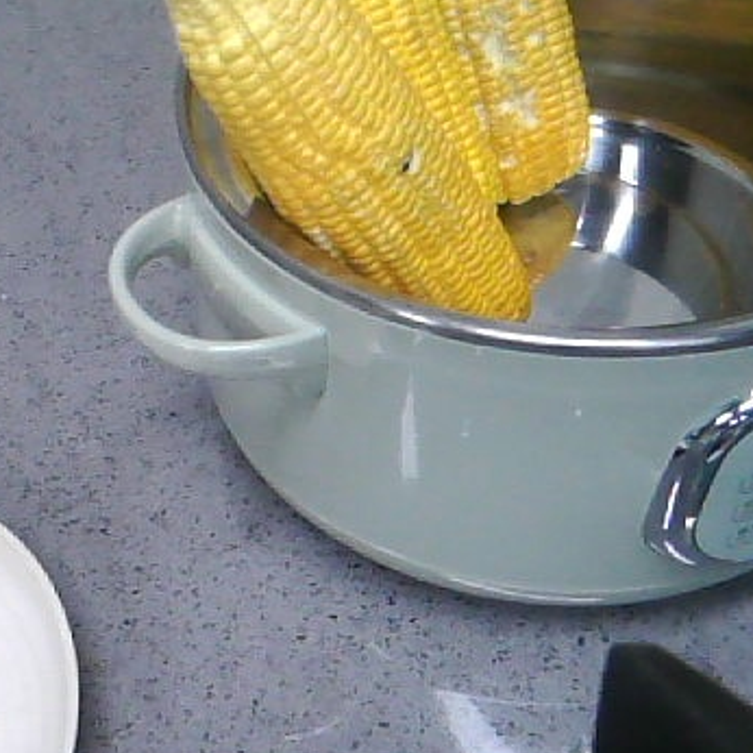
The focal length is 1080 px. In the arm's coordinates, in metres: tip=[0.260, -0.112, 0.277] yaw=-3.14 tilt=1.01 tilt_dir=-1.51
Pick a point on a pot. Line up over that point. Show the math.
Pot: at (743, 351)
Going straight down, the gripper lands: below the picture
Error right in the picture ≈ 0.107 m
Error up in the picture ≈ 0.122 m
Picture right, in the arm's axes = (cos(yaw), sin(yaw)) = (cos(-3.14), sin(-3.14)) = (-1.000, -0.002)
Picture up, in the arm's axes = (-sin(yaw), cos(yaw)) = (0.002, -1.000)
Move = error right * picture right + error up * picture up = 0.107 * (-1.000, -0.002) + 0.122 * (0.002, -1.000) = (-0.107, -0.122) m
Goal = tip + move = (0.260, -0.112) + (-0.107, -0.122) = (0.153, -0.234) m
Distance to move = sqrt((-0.107)^2 + (-0.122)^2) = 0.162 m
Lined up to begin with (within 0.02 m)? 0.162 >= 0.02, so no
